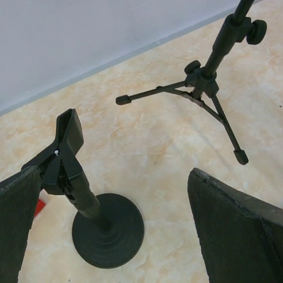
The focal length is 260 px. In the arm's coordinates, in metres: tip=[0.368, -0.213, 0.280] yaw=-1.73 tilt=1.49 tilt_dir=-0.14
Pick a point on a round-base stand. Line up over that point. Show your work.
Round-base stand: pixel (107, 234)
Going straight down, the gripper lands at: (144, 260)
Gap right in the picture ≈ -0.050 m
Gap up in the picture ≈ 0.034 m
Picture right, in the arm's axes = (cos(yaw), sin(yaw)) = (cos(-1.73), sin(-1.73)) = (-0.159, -0.987)
Picture up, in the arm's axes = (-sin(yaw), cos(yaw)) = (0.987, -0.159)
Move = gap right × picture right + gap up × picture up = -0.050 × (-0.159, -0.987) + 0.034 × (0.987, -0.159) = (0.042, 0.044) m
New position = tip + move = (0.368, -0.213) + (0.042, 0.044) = (0.410, -0.169) m
Distance to move = √(0.042² + 0.044²) = 0.061 m
Lined up before moving (within 0.02 m)? 0.061 ≥ 0.02, so no
